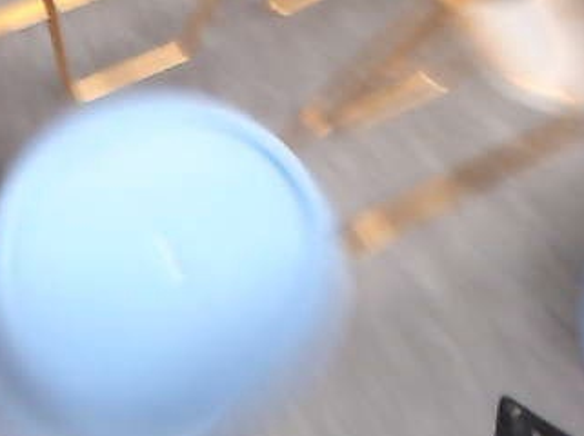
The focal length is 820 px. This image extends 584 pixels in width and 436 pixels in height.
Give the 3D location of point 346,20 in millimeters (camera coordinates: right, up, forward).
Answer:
(20, 75, 316)

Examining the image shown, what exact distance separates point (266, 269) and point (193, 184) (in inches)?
0.72

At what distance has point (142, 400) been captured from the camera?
12.6 centimetres

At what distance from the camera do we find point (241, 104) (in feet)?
0.978

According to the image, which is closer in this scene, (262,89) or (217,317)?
(217,317)

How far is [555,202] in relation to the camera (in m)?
0.324

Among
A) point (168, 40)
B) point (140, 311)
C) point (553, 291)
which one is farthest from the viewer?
point (553, 291)

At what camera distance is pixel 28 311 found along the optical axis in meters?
0.123

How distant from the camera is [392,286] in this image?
11.82 inches

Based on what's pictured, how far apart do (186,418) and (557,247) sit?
0.223 m

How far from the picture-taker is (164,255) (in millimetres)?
130

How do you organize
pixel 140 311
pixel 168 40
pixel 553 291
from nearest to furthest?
pixel 140 311 → pixel 168 40 → pixel 553 291

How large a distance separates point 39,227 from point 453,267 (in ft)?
0.682

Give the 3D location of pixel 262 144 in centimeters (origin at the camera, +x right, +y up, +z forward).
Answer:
(-0.5, 1.2, 13.8)

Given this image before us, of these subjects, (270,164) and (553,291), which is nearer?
(270,164)

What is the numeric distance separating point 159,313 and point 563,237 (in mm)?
230

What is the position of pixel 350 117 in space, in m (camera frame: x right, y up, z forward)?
(0.021, 0.037, 0.309)

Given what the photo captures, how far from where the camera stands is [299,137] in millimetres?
302

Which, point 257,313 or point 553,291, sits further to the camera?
point 553,291

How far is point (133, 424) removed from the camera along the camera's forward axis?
0.420ft

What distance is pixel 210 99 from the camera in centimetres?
29.5

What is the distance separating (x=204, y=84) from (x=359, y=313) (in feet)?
0.325

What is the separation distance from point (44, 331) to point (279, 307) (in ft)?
0.124
